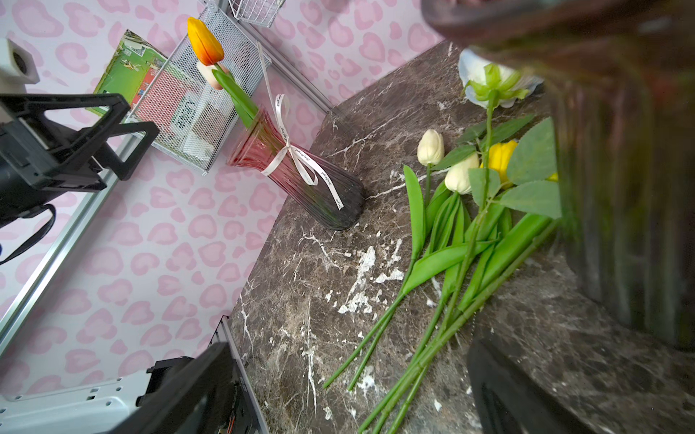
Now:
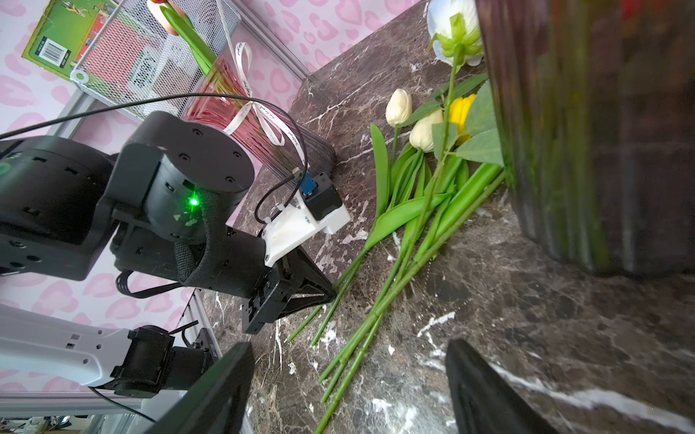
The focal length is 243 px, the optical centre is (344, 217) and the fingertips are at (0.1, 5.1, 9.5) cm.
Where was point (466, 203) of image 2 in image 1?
[513, 253]
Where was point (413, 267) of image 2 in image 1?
[459, 317]
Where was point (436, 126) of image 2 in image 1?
[474, 171]
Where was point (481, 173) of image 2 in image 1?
[528, 222]
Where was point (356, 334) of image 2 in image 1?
[397, 384]
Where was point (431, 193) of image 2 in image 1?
[474, 240]
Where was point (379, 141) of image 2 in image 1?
[412, 180]
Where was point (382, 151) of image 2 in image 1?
[416, 190]
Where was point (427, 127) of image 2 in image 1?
[463, 171]
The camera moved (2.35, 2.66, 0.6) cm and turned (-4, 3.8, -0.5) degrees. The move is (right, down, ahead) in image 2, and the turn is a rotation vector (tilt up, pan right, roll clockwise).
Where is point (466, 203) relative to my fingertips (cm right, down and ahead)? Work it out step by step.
Match in image 1: (513, 253)
Lens distortion: small, but non-square pixels can throw off triangulation
Depth by eye ≈ 21.6 cm
Right of the camera = (x - centre x) * depth / focal length = (466 - 344) * 21.6 / 243 = 10.8 cm
Down from the camera = (y - centre y) * depth / focal length = (203 - 217) * 21.6 / 243 = -1.2 cm
From the fingertips = (right, down, depth) - fingertips = (10.8, -1.2, 21.6) - (0.1, 5.1, 9.5) = (10.7, -6.3, 12.1) cm
Between the fingers? no
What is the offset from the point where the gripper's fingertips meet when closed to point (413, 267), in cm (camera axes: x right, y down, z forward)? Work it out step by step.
Match in image 1: (459, 317)
Lens distortion: small, but non-square pixels can throw off triangulation
Depth by eye ≈ 22.1 cm
Right of the camera ≈ 6.3 cm
Down from the camera ≈ 4.2 cm
From the fingertips = (right, down, depth) - fingertips = (6.3, 4.2, 22.1) - (0.1, 5.1, 9.5) = (6.2, -0.9, 12.6) cm
Between the fingers? no
